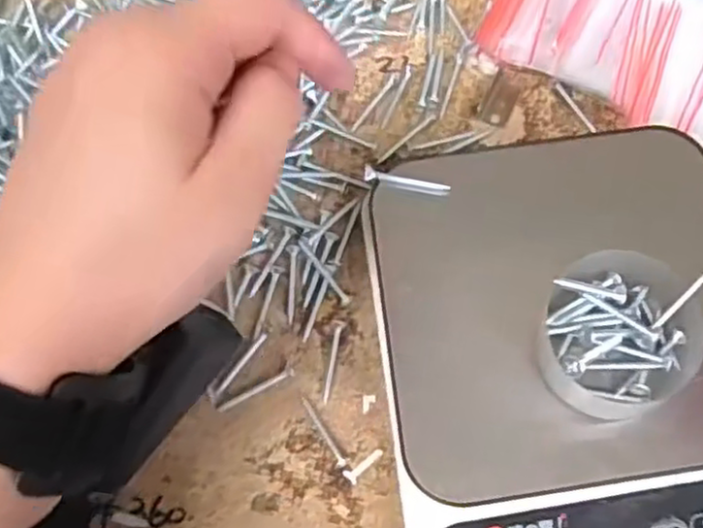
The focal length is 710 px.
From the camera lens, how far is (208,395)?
0.29 meters

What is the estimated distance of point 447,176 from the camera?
0.29 meters

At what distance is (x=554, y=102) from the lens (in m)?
0.33

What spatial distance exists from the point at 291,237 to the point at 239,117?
0.383ft

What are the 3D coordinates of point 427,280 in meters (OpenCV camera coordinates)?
(0.031, 0.007, 0.269)

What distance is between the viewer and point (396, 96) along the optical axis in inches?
13.57

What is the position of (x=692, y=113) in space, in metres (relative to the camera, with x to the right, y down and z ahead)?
(0.157, -0.068, 0.307)

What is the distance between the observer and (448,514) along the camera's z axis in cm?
24.7

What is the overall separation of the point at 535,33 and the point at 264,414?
211mm

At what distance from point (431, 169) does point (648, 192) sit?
8.8 cm

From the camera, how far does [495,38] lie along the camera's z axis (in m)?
0.34

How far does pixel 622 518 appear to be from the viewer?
0.780 ft

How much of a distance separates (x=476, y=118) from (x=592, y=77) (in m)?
0.06

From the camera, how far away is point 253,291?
31.1cm

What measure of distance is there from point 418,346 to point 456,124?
126mm

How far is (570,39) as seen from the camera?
12.64 inches

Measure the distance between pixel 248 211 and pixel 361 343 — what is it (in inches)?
4.35

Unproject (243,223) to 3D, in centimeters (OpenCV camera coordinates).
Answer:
(-2.8, -1.0, 20.6)
